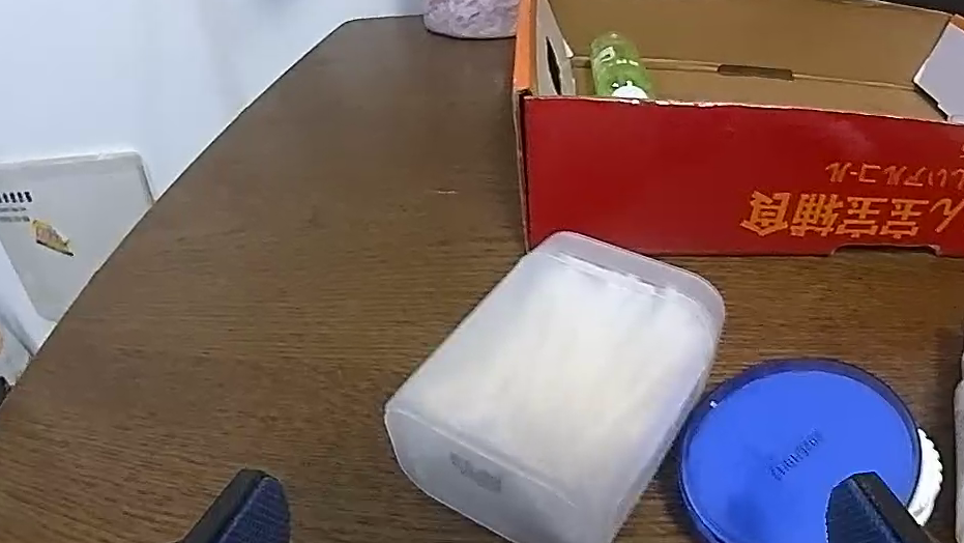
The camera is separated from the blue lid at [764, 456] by 15.3 centimetres.
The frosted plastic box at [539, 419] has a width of 6.3 centimetres.
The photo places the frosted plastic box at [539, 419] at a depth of 14.6 centimetres.
